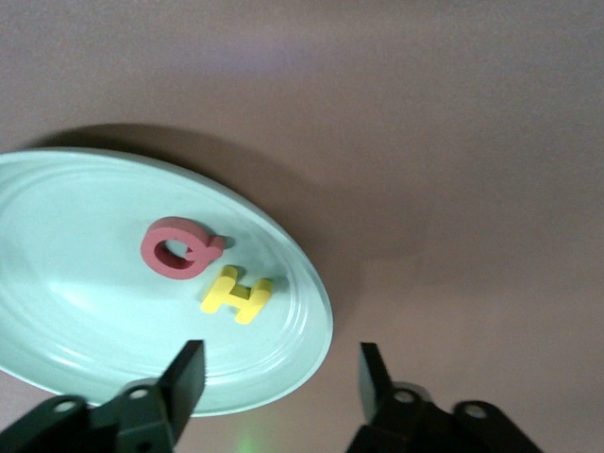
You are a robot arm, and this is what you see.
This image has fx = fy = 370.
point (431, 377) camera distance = 10.6 in
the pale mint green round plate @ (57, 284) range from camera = 7.9 in
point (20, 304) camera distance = 8.1 in
